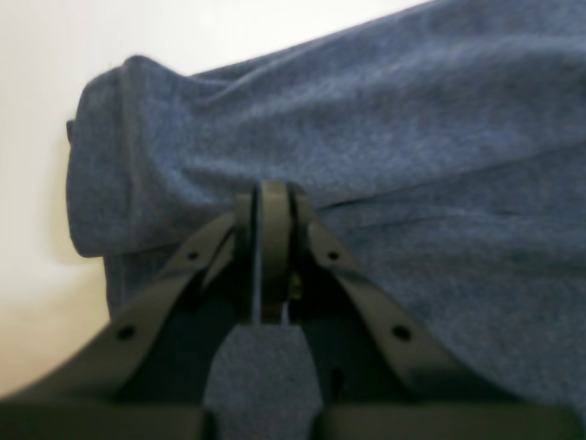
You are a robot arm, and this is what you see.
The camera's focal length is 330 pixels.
the surface at (253, 172) distance from lens:
0.15 m
the surface at (245, 82) distance from lens:
0.15 m
the surface at (168, 118) distance from lens:
0.15 m
the surface at (246, 177) distance from lens:
0.15 m
